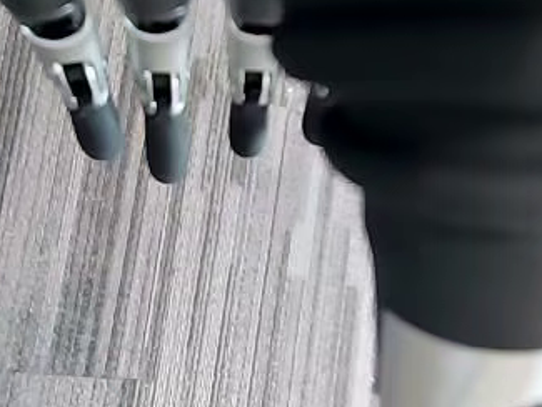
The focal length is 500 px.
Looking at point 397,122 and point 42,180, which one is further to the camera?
point 42,180

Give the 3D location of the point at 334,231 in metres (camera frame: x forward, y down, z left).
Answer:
(0.790, 0.042, -0.096)

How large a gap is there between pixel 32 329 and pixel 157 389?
0.171m

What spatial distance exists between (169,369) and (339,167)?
23.68 inches

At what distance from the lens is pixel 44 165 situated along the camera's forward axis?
22.20 inches

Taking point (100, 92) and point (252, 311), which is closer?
point (100, 92)

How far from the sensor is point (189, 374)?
0.633 m

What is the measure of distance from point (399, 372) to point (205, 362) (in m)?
0.608

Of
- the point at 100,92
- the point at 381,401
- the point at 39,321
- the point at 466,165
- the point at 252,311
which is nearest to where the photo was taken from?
the point at 466,165

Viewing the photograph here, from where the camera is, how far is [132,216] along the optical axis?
615mm

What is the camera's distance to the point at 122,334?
592 mm

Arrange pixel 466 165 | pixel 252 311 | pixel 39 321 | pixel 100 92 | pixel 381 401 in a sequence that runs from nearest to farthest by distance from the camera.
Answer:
pixel 466 165
pixel 381 401
pixel 100 92
pixel 39 321
pixel 252 311

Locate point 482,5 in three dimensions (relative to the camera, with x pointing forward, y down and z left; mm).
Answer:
(56, -19, -21)

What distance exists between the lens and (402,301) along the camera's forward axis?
0.240 ft

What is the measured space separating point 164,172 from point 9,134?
17.25 inches

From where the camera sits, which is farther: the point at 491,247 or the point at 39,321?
the point at 39,321

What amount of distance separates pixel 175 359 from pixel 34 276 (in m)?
0.203

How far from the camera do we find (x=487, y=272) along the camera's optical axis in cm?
6.5

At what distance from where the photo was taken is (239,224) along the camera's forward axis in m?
0.696

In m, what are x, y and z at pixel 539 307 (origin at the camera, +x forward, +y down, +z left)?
(0.065, 0.013, -0.032)

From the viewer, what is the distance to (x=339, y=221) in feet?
2.613

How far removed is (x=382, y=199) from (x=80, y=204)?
1.853ft

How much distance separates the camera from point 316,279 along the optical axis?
2.496ft
